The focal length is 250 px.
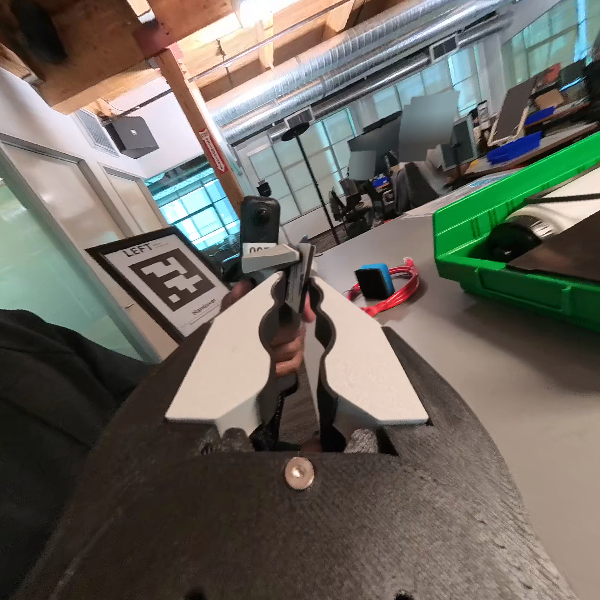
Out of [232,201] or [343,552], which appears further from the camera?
[232,201]

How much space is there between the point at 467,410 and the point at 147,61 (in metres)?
3.74

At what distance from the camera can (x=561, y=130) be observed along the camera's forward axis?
131.01 inches

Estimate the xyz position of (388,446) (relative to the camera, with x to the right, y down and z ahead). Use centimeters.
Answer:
(2.2, 3.6, 6.1)

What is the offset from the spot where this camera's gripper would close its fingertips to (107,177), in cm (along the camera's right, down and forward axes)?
(-223.0, -140.4, 275.9)

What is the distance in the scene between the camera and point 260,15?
86.80 inches

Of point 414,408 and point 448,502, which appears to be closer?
point 448,502

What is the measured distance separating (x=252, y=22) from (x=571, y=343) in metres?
3.29

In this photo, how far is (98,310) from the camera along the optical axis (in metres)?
2.14

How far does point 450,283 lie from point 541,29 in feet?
25.24

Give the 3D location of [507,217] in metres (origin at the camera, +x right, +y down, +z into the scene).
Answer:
(0.245, -0.098, 0.298)

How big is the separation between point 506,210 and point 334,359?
339 millimetres

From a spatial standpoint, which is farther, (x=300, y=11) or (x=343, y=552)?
(x=300, y=11)

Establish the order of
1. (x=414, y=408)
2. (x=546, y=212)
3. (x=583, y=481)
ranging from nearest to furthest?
(x=414, y=408) → (x=583, y=481) → (x=546, y=212)

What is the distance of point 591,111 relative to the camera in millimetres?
2590

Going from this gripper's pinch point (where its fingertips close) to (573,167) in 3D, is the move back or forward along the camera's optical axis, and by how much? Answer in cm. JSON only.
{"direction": "forward", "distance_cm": 14.2}

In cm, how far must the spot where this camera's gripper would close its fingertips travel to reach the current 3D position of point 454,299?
24.1

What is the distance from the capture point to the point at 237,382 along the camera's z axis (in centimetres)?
7.4

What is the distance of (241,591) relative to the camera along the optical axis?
0.04 m

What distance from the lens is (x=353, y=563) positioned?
0.133 feet

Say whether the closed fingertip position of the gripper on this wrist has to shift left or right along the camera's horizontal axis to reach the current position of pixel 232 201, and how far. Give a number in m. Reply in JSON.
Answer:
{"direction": "left", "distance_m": 0.786}

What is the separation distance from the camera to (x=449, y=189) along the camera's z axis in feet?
6.66

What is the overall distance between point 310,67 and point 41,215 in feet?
14.01

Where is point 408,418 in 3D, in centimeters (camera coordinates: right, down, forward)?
(2.9, 3.1, 6.6)

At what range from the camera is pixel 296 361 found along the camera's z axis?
0.827 ft

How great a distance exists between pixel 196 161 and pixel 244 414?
555.2cm

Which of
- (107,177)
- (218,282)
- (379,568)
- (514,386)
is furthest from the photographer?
(107,177)
